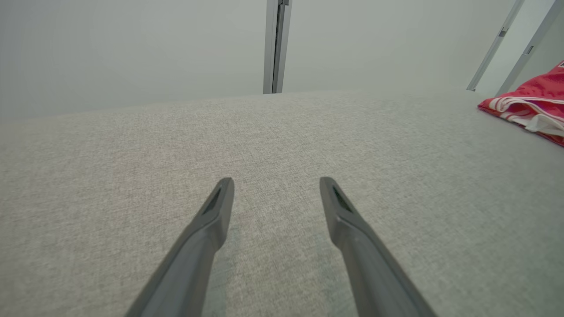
Please compute the straight-line distance between the metal post near (276, 43) and pixel (152, 265). Use inches.
Answer: 22.3 in
What distance is there between pixel (254, 53) and pixel (193, 270) in inches?
Answer: 21.8 in
Tell me how far it is between pixel (242, 301) and pixel (332, 97). Use inches.
Answer: 11.2 in
